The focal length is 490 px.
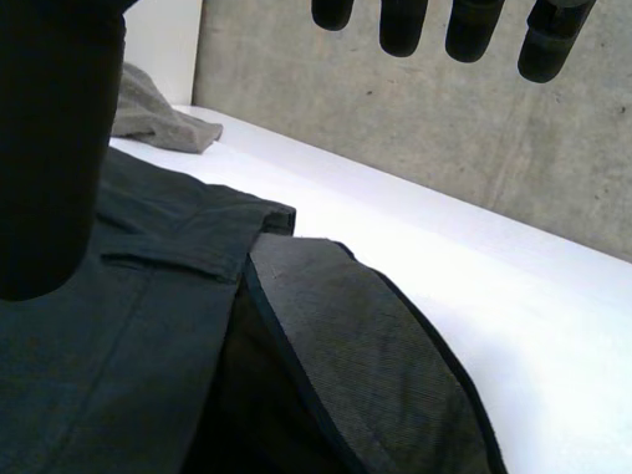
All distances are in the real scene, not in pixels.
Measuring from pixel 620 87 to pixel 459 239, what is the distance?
0.25 metres

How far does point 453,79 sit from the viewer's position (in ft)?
2.00

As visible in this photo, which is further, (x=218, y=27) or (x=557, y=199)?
(x=218, y=27)

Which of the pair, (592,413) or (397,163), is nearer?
(592,413)

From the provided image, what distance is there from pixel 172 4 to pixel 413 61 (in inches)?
16.51

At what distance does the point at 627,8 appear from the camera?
0.49m

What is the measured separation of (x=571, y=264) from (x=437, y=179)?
0.22m

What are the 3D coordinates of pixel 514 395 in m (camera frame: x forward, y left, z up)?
(0.251, -0.101, -0.081)

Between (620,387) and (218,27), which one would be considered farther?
(218,27)

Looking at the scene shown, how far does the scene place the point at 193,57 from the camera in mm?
856

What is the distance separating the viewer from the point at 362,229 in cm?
43.2

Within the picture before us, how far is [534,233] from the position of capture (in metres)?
0.56

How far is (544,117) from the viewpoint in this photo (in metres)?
0.56

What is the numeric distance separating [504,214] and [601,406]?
37.7 centimetres

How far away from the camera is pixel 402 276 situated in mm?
354

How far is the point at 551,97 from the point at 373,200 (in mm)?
237

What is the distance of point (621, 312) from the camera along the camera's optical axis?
384 millimetres

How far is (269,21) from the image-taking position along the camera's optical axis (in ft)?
2.51

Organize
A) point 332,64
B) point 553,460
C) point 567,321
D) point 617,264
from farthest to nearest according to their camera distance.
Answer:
point 332,64 > point 617,264 > point 567,321 > point 553,460

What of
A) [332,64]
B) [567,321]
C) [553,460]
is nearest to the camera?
[553,460]

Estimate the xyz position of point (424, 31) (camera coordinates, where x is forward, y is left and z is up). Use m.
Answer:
(0.619, -0.139, 0.262)

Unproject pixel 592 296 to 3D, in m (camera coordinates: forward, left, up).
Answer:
(0.404, -0.228, -0.049)

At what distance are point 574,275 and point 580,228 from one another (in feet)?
0.46
